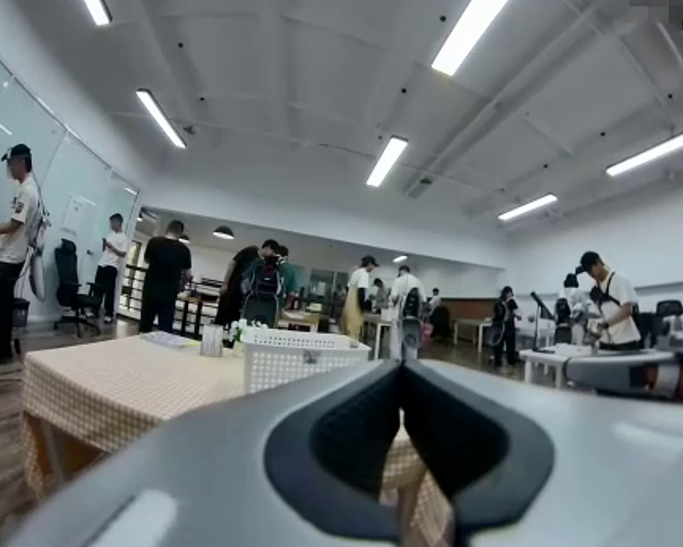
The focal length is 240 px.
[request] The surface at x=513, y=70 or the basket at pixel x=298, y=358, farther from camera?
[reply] The surface at x=513, y=70.
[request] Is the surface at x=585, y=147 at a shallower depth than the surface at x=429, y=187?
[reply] Yes.
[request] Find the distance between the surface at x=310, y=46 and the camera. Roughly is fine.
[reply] 6 feet.
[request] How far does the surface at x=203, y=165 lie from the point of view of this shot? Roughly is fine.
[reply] 13 feet.
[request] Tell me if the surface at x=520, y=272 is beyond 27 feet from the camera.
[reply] No.
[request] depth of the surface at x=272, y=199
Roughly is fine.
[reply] 13 feet.
